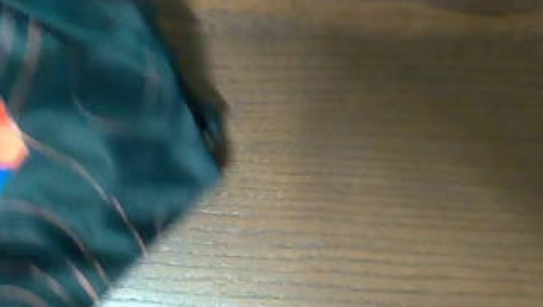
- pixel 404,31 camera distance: 23.7 centimeters
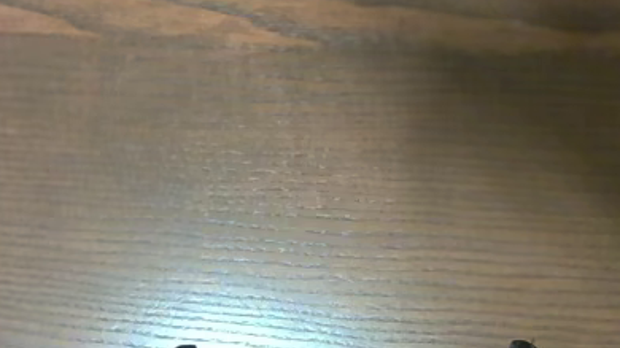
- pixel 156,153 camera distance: 23.9 centimeters
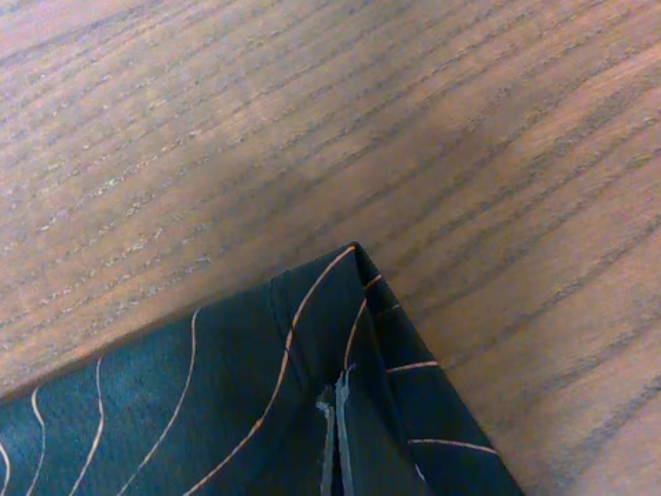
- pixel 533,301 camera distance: 9.6 centimeters
